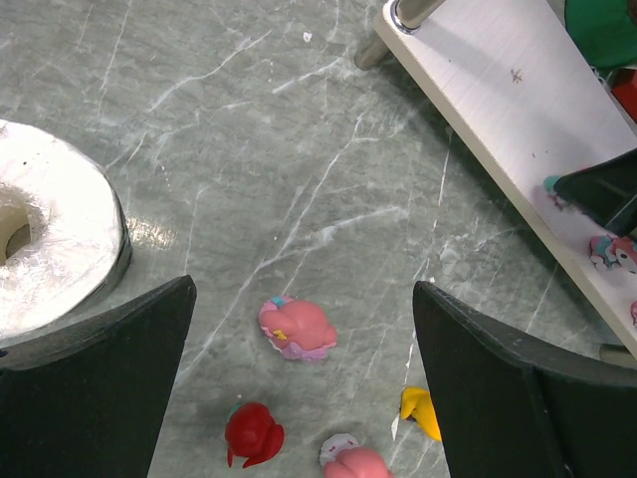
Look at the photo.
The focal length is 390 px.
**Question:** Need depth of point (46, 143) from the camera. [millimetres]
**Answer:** About 173 millimetres.

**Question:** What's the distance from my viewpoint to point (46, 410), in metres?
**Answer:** Roughly 0.070 metres.

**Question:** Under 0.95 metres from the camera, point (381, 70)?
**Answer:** yes

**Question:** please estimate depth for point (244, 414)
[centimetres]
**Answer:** Point (244, 414) sits about 26.0 centimetres away.

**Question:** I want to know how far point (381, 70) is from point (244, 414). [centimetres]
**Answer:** roughly 33.4 centimetres

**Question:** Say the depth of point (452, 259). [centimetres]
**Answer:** Roughly 39.8 centimetres.

